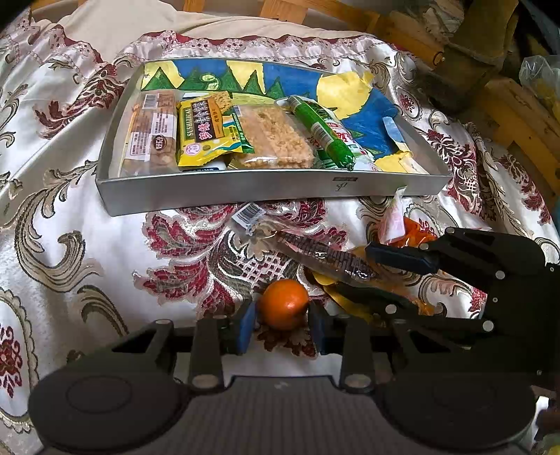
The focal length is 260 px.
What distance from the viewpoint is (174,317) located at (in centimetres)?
14.7

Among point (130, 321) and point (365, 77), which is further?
point (365, 77)

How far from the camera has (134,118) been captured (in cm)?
18.1

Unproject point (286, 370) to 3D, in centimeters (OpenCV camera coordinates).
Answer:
(0.3, 7.8, 14.6)

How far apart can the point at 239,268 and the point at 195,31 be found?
0.486m

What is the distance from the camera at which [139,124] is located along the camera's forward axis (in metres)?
0.176

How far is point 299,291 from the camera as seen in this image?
162mm

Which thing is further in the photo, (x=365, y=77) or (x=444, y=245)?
(x=365, y=77)

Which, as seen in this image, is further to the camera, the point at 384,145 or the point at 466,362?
the point at 384,145

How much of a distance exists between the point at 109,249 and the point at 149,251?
3.0 centimetres

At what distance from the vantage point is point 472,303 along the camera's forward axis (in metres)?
0.212

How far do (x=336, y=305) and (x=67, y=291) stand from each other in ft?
0.624

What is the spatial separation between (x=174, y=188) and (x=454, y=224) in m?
0.342

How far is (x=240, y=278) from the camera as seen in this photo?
0.178m

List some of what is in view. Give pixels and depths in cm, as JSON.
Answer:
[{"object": "strip packet", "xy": [315, 249], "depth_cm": 19.2}, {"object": "small orange", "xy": [284, 303], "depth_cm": 15.6}, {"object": "green sausage", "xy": [322, 131], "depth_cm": 21.7}, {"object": "metal tray", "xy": [224, 191], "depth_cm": 18.1}]

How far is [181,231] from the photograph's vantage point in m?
0.177

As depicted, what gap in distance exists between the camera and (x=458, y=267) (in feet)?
0.488

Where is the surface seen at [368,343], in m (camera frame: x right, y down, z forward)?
(0.028, 0.033, 0.078)
